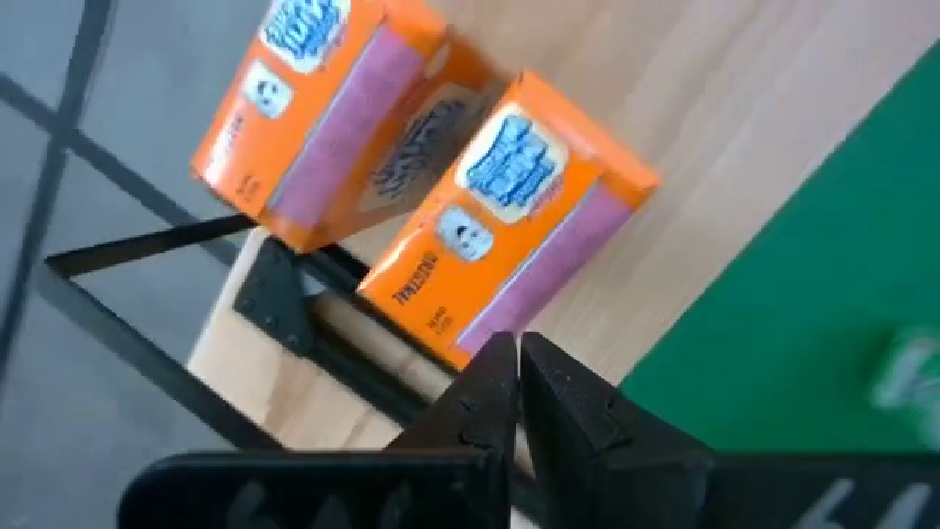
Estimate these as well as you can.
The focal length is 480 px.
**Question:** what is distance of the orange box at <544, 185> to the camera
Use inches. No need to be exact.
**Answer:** Roughly 4 in from the viewpoint.

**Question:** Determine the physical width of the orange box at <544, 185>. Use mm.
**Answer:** About 39 mm.

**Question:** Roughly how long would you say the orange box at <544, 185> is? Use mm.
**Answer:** Around 68 mm, longest side.

